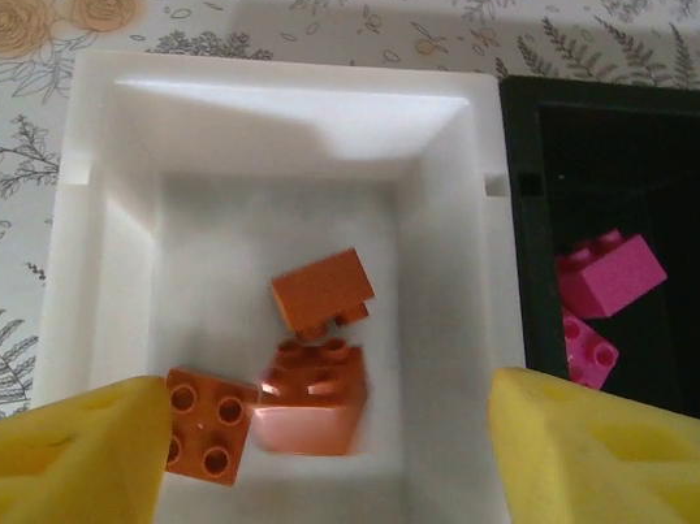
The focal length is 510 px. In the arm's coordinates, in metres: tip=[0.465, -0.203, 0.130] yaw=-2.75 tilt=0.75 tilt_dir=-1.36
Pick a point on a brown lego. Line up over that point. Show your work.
Brown lego: at (208, 406)
Where the gripper would land: (293, 384)
Gap right in the picture ≈ -0.027 m
Gap up in the picture ≈ -0.007 m
Picture right, in the arm's axes = (cos(yaw), sin(yaw)) = (cos(-2.75), sin(-2.75)) = (-0.924, -0.382)
Picture up, in the arm's axes = (-sin(yaw), cos(yaw)) = (0.382, -0.924)
Move = gap right * picture right + gap up * picture up = -0.027 * (-0.924, -0.382) + (-0.007) * (0.382, -0.924) = (0.022, 0.017) m
Target = tip + move = (0.465, -0.203) + (0.022, 0.017) = (0.487, -0.186) m
Distance to move = sqrt(0.022^2 + 0.017^2) = 0.028 m
Lined up before the move (within 0.02 m)? 0.028 >= 0.02, so no
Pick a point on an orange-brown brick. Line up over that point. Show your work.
Orange-brown brick: at (307, 412)
Where the gripper would land: (293, 384)
Gap right in the picture ≈ 0.004 m
Gap up in the picture ≈ -0.008 m
Picture right, in the arm's axes = (cos(yaw), sin(yaw)) = (cos(-2.75), sin(-2.75)) = (-0.924, -0.382)
Picture up, in the arm's axes = (-sin(yaw), cos(yaw)) = (0.382, -0.924)
Move = gap right * picture right + gap up * picture up = 0.004 * (-0.924, -0.382) + (-0.008) * (0.382, -0.924) = (-0.007, 0.006) m
Target = tip + move = (0.465, -0.203) + (-0.007, 0.006) = (0.458, -0.197) m
Distance to move = sqrt((-0.007)^2 + 0.006^2) = 0.009 m
Lined up before the move (within 0.02 m)? 0.009 < 0.02, so yes
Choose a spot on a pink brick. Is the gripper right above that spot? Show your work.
Pink brick: at (610, 271)
Where the gripper would land: (293, 384)
Gap right in the picture ≈ 0.120 m
Gap up in the picture ≈ 0.038 m
Picture right, in the arm's axes = (cos(yaw), sin(yaw)) = (cos(-2.75), sin(-2.75)) = (-0.924, -0.382)
Picture up, in the arm's axes = (-sin(yaw), cos(yaw)) = (0.382, -0.924)
Move = gap right * picture right + gap up * picture up = 0.120 * (-0.924, -0.382) + 0.038 * (0.382, -0.924) = (-0.096, -0.081) m
Target = tip + move = (0.465, -0.203) + (-0.096, -0.081) = (0.369, -0.284) m
Distance to move = sqrt((-0.096)^2 + (-0.081)^2) = 0.126 m
Lined up (within 0.02 m)? 0.126 >= 0.02, so no
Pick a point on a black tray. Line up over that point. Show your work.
Black tray: at (605, 156)
Where the gripper would land: (293, 384)
Gap right in the picture ≈ 0.116 m
Gap up in the picture ≈ 0.079 m
Picture right, in the arm's axes = (cos(yaw), sin(yaw)) = (cos(-2.75), sin(-2.75)) = (-0.924, -0.382)
Picture up, in the arm's axes = (-sin(yaw), cos(yaw)) = (0.382, -0.924)
Move = gap right * picture right + gap up * picture up = 0.116 * (-0.924, -0.382) + 0.079 * (0.382, -0.924) = (-0.077, -0.117) m
Target = tip + move = (0.465, -0.203) + (-0.077, -0.117) = (0.388, -0.320) m
Distance to move = sqrt((-0.077)^2 + (-0.117)^2) = 0.140 m
Lined up before the move (within 0.02 m)? 0.140 >= 0.02, so no
